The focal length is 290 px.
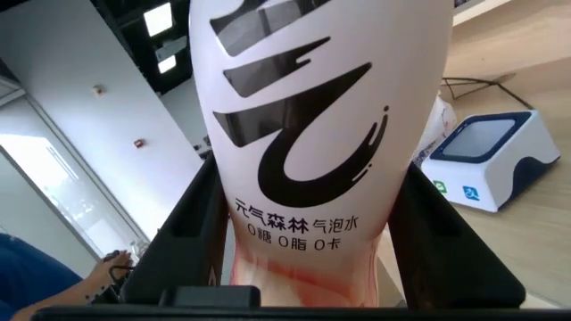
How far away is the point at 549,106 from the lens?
44.1 cm

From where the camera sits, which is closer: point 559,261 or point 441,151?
point 559,261

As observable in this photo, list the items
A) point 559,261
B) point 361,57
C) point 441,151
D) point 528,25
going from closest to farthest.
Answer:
1. point 361,57
2. point 559,261
3. point 441,151
4. point 528,25

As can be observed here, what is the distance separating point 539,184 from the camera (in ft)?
1.055

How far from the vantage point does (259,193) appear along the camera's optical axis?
0.081 metres

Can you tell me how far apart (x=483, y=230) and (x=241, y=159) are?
33.4 centimetres

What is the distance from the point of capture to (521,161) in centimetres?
31.5

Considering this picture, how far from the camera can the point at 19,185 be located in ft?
8.796

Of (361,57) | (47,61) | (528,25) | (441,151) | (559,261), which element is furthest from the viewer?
(47,61)

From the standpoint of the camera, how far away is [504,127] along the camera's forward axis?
336mm

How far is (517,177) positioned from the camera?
31.5 cm

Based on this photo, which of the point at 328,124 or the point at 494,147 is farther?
the point at 494,147

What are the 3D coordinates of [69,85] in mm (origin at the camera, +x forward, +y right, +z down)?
(3841, -2866, -1025)

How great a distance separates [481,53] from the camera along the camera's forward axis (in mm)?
670

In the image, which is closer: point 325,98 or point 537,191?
point 325,98

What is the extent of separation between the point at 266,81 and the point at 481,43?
787 millimetres

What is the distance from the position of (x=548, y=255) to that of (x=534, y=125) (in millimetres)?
147

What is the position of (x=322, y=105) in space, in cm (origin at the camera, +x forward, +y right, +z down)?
(6.6, 0.9, -1.3)

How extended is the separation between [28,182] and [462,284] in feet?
11.950

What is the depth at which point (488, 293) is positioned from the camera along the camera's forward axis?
2.49 inches

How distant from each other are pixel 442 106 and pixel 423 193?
50.0 cm

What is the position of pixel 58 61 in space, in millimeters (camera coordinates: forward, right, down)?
(3794, -2973, -1320)

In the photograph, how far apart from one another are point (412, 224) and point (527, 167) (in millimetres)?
329
